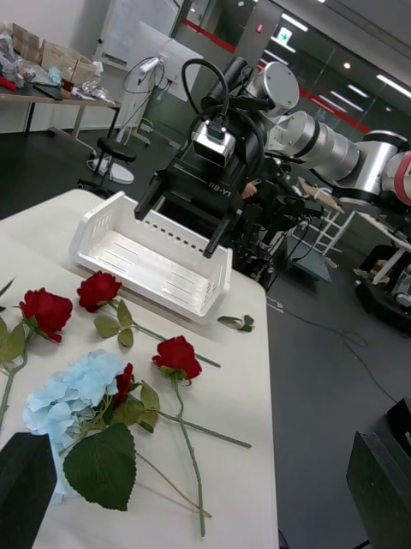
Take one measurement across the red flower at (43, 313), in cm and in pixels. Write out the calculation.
True span ≈ 6.3 cm
Endpoints: (36, 330), (52, 294)
Apparent span = √((52 − 36)² + (330 − 294)²) = 39 px
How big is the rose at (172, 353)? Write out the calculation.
True span ≈ 7.1 cm
Endpoints: (167, 340), (182, 377)
Apparent span = √((182 − 167)² + (377 − 340)²) = 40 px
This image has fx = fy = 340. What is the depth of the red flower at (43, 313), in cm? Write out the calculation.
Depth = focal length × true span ÷ apparent span = 340 × 6.3 ÷ 39 = 54.9 cm
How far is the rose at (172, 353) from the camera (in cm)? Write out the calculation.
Depth = focal length × true span ÷ apparent span = 340 × 7.1 ÷ 40 = 60.4 cm
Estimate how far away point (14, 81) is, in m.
1.880
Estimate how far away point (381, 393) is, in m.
2.528
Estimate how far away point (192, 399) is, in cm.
62.3
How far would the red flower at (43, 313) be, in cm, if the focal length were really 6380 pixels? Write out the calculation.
Depth = focal length × true span ÷ apparent span = 6380 × 6.3 ÷ 39 = 1030.6 cm
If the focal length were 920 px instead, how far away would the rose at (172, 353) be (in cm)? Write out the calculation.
Depth = focal length × true span ÷ apparent span = 920 × 7.1 ÷ 40 = 163.3 cm
